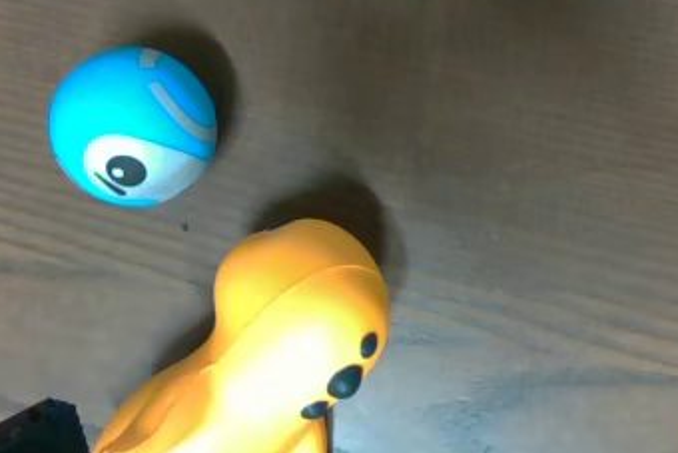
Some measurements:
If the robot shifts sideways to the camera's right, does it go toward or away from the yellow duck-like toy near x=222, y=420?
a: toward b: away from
b: away from

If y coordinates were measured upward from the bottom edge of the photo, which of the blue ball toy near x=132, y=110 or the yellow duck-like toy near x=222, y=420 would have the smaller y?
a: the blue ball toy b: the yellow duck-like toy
b: the yellow duck-like toy

